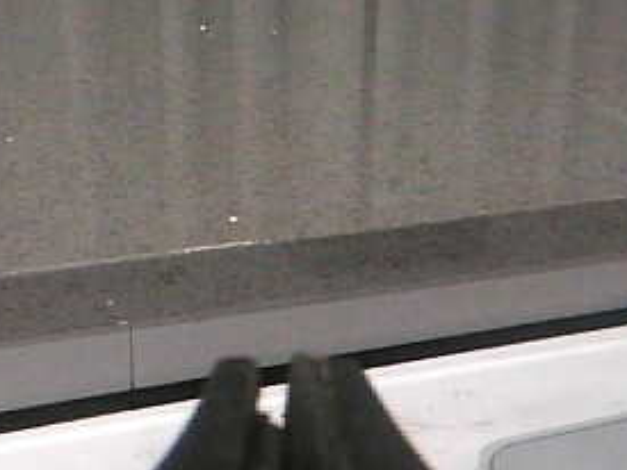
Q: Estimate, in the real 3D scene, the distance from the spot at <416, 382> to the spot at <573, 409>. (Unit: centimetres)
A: 9.0 cm
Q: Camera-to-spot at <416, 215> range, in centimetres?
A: 64.1 cm
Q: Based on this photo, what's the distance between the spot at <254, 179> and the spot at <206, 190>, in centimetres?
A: 3.5 cm
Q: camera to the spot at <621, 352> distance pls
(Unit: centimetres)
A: 69.8 cm
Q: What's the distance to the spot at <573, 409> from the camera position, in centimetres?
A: 64.1 cm
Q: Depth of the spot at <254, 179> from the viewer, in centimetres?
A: 68.7 cm
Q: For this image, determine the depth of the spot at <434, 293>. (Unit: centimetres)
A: 67.1 cm
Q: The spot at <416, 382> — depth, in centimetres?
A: 66.1 cm
